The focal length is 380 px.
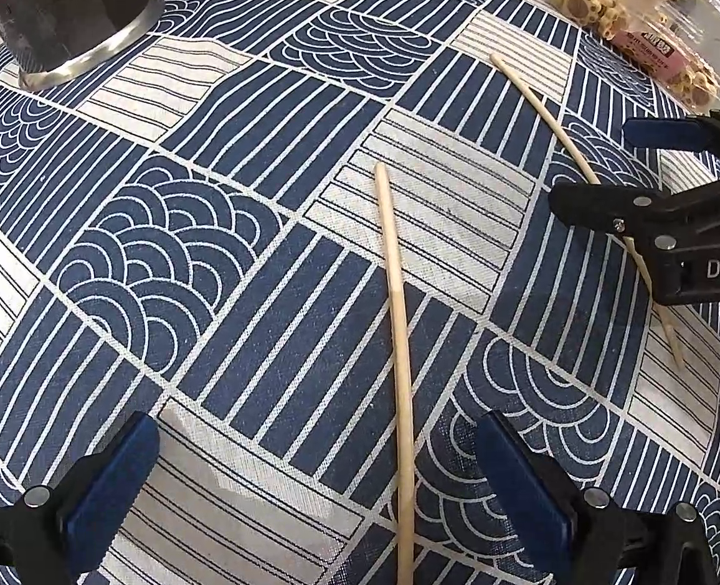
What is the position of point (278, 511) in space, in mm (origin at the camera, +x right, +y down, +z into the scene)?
(-27, 77, 116)

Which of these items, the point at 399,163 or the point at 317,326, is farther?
the point at 399,163

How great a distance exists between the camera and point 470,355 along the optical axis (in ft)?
0.467

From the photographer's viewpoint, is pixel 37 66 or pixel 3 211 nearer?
pixel 3 211

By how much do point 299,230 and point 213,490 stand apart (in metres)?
0.104

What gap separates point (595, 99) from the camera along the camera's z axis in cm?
21.2

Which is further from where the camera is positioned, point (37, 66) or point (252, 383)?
point (37, 66)

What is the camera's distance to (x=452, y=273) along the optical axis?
152 millimetres

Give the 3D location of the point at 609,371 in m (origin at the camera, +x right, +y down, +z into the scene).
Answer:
(0.118, 0.034, 0.149)

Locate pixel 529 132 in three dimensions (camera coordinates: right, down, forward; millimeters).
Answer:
(96, -89, 186)

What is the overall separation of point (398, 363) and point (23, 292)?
169 mm

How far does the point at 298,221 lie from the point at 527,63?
203 millimetres

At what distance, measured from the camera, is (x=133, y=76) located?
171 mm

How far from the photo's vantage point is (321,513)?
0.386 feet

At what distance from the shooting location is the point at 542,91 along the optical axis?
0.203 metres

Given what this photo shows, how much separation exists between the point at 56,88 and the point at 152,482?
9.68 inches

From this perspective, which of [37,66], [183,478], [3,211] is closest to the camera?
[183,478]

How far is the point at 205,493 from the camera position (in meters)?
0.114

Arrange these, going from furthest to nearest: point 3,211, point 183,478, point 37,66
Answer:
point 37,66 > point 3,211 > point 183,478

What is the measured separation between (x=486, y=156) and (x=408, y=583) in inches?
7.45

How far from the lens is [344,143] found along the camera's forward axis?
0.545ft

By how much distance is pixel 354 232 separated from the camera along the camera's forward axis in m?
0.152

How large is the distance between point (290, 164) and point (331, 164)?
0.058ft
